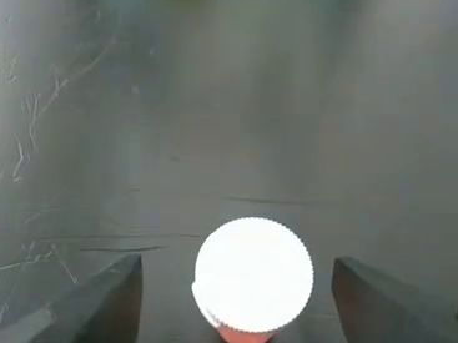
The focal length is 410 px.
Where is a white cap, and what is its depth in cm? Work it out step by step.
Pixel: (252, 273)
Edges: (205, 316), (297, 238)
Apparent size = √((297 - 205)² + (316 - 238)²) = 121 px
Real size ≈ 2.8 cm
Distance from the camera = focal length × real size / apparent size = 410 × 2.8 / 121 = 9.5 cm
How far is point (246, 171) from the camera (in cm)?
17.5
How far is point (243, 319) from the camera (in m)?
0.09
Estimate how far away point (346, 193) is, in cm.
16.9
